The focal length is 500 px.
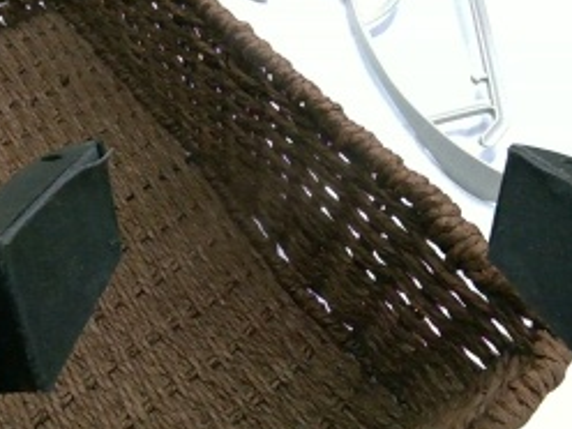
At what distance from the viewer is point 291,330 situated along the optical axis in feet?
0.792

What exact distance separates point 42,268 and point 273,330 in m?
0.173

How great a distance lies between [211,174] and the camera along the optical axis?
0.917 ft

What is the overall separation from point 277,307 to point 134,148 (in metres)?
0.128

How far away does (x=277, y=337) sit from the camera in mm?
239

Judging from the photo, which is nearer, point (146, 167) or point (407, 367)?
point (407, 367)

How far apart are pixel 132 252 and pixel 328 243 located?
0.357 ft

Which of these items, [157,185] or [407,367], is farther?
[157,185]

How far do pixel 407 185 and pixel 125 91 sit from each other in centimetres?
22.6

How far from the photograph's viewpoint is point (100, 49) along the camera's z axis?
0.325 meters

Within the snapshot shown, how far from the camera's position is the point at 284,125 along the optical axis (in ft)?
0.617

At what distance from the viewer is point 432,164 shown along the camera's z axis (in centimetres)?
31.8

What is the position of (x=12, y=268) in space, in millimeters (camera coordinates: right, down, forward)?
(-39, 8, 70)

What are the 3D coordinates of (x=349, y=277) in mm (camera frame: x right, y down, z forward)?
(26, 26, 206)

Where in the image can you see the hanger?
[416,114]

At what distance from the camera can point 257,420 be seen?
217mm

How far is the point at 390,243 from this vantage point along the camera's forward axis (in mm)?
171

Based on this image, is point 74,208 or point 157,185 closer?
point 74,208

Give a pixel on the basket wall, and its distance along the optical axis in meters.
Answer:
(330, 208), 0.192 meters
